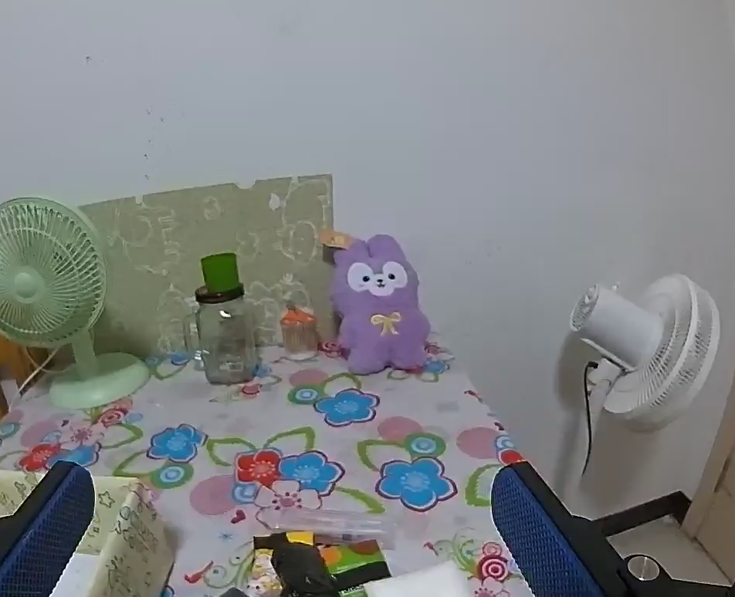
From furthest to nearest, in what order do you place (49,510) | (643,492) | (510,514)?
(643,492) → (510,514) → (49,510)

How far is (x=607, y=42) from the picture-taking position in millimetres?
750

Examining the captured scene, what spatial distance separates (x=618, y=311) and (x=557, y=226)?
0.208 meters

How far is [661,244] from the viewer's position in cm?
89.2

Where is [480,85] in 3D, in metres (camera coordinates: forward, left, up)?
(0.747, -0.204, 0.365)

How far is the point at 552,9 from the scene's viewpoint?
0.719m

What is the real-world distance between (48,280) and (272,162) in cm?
39.1

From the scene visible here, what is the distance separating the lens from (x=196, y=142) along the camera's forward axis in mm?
701

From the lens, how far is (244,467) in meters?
0.480

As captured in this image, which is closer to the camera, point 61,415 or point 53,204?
point 53,204

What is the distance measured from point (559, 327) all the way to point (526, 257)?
6.63 inches

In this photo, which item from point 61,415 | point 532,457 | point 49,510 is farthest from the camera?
point 532,457

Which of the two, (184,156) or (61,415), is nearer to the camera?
(61,415)

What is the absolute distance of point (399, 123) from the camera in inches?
29.38

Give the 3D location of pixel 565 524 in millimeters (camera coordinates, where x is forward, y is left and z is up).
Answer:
(84, -43, -45)

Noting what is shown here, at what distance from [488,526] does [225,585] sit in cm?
23.4

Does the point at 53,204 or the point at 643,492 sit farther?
the point at 643,492

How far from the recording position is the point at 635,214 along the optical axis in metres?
0.862

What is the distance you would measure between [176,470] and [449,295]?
55.2cm

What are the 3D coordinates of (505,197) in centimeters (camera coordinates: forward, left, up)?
(81.1, -24.8, 18.0)

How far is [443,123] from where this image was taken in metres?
0.757

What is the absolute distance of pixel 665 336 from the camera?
69.1cm

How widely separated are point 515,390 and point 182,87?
83.0cm
